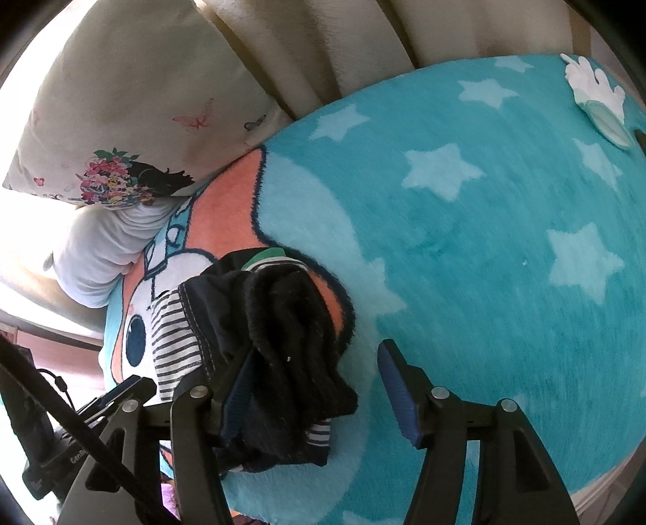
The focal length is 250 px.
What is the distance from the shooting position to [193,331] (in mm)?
139

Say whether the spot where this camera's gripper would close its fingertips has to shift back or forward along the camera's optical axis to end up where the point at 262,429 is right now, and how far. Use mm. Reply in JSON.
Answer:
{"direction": "back", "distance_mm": 26}

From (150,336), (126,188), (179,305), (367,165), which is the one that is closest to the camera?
(179,305)

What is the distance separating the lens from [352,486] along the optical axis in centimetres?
11.5

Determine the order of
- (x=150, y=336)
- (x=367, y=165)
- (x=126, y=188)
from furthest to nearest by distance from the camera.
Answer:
1. (x=150, y=336)
2. (x=126, y=188)
3. (x=367, y=165)

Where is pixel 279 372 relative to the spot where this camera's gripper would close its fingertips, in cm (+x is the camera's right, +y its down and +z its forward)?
(-1.9, 0.6, -2.4)

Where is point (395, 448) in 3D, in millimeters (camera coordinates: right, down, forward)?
(44, 99, 113)

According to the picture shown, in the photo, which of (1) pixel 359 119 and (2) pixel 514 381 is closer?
(2) pixel 514 381

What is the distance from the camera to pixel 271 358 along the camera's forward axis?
10.5 centimetres

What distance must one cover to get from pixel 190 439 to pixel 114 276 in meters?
0.496

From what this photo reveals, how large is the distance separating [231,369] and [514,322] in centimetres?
14.0

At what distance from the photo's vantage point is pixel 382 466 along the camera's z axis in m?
0.112

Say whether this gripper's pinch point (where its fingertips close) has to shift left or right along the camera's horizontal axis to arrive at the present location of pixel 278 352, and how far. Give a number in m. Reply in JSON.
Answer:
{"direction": "left", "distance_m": 0.019}

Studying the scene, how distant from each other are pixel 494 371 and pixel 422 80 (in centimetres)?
26.2

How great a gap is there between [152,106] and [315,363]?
0.793 feet

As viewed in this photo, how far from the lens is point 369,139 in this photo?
185 mm

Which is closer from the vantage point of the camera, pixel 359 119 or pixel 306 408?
pixel 306 408

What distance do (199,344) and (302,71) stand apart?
0.281m

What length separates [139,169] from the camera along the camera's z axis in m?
0.198

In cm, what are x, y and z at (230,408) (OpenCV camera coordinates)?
(-2.9, 4.3, 7.0)

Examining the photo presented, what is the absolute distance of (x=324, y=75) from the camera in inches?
8.49

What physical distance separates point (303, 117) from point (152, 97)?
16.7 cm

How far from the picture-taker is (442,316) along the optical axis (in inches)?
4.92

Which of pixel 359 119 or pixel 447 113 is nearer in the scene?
pixel 447 113

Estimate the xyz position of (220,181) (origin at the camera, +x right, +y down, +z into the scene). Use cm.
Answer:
(-12.3, -12.0, 27.8)

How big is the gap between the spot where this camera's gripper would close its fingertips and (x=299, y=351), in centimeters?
2.1

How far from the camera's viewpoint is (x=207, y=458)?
4.6 centimetres
